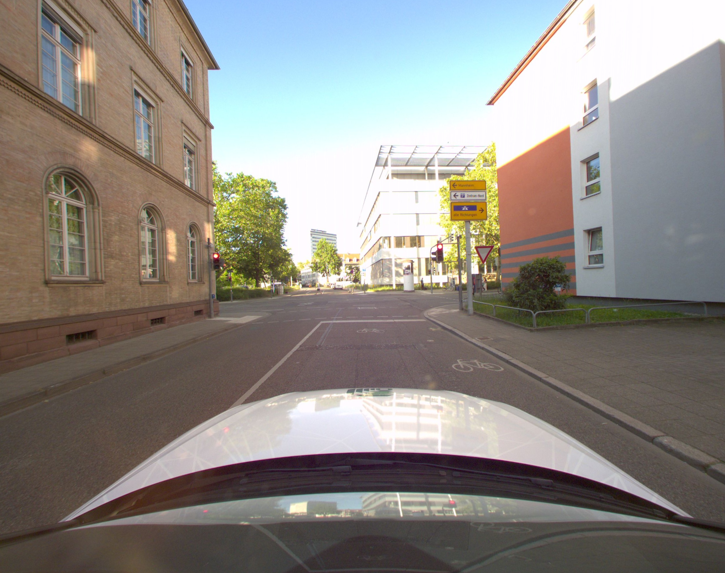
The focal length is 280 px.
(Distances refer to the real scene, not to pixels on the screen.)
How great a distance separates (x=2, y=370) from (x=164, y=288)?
5.59m

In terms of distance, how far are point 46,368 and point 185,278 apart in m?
6.88

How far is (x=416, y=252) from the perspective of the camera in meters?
47.3

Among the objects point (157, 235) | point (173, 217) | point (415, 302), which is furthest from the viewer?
point (415, 302)

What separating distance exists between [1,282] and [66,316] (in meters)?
1.52

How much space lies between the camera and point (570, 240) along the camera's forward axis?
11852 millimetres

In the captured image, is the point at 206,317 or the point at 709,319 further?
the point at 206,317

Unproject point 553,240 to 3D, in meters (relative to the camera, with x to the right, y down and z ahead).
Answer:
(8.88, -2.12, 12.82)

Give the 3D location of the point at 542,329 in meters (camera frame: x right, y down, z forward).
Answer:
(4.86, 1.15, 7.50)

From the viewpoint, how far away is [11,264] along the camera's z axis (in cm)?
577

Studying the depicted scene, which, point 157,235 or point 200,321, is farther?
point 200,321

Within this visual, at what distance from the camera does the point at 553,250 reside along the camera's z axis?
42.2 ft

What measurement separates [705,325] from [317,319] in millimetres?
11726

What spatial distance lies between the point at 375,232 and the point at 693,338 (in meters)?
51.2

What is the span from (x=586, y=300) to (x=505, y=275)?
5381mm

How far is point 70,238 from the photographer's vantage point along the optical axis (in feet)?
24.2

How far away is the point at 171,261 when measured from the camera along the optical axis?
11261mm

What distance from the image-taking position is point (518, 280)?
30.9 ft

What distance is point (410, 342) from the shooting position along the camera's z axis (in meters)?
7.21

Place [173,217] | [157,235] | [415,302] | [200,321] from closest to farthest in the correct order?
[157,235] < [173,217] < [200,321] < [415,302]

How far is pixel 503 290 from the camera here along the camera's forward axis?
11582mm

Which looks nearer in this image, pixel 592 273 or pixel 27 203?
pixel 27 203

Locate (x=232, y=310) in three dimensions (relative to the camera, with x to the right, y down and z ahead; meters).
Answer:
(-8.92, 1.64, 19.44)
